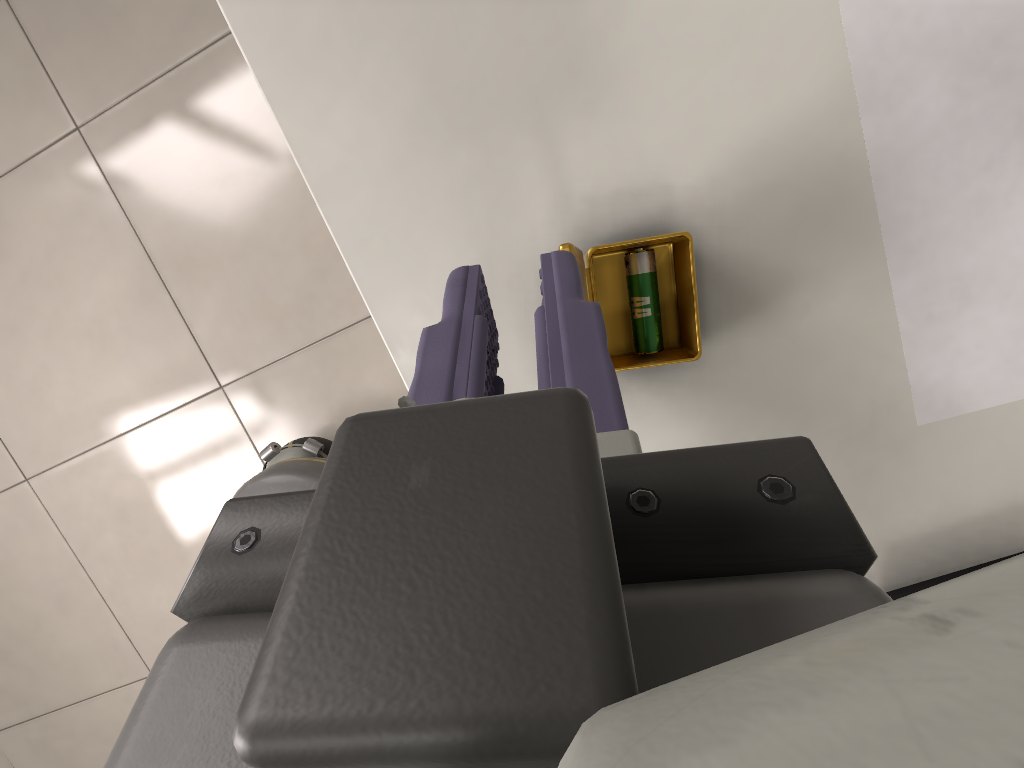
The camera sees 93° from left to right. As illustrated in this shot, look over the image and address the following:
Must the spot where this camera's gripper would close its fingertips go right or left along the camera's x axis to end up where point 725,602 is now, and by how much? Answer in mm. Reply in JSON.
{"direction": "right", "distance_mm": 23}

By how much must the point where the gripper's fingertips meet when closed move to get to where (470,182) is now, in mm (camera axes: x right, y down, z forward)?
(-23, -74, 90)

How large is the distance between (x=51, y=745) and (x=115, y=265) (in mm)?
1405

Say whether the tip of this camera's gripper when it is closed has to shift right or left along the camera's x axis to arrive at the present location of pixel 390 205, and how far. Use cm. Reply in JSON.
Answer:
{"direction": "left", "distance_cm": 6.5}

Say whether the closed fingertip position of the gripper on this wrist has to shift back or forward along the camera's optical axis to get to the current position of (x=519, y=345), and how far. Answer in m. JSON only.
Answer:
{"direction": "forward", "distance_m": 0.105}

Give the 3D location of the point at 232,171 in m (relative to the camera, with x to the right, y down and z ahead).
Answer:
(-0.577, -0.439, 1.000)

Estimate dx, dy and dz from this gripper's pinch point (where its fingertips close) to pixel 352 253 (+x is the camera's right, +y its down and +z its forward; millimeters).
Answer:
(-87, -42, 103)

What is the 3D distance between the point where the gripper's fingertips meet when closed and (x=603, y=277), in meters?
0.105

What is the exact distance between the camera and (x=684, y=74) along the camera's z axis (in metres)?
0.227

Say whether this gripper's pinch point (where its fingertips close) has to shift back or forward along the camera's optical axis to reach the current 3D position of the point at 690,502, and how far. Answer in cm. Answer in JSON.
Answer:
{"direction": "back", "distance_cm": 8.9}

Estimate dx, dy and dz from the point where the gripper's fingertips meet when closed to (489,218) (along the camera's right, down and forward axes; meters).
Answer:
(-0.013, -0.057, 0.093)

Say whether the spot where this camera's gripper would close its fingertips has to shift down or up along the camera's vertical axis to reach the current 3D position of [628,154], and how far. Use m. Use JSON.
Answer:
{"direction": "up", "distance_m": 0.084}

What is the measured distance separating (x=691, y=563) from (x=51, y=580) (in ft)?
5.855

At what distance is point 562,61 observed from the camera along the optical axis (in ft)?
0.756

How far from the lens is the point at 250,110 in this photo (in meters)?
0.971

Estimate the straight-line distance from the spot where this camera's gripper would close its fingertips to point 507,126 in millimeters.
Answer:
129

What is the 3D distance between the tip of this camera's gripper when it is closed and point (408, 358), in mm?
128

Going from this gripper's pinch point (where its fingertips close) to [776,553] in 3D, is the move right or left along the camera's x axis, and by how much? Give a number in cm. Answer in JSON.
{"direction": "right", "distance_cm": 3.1}

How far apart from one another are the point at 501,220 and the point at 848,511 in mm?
217

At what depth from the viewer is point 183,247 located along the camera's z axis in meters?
1.043
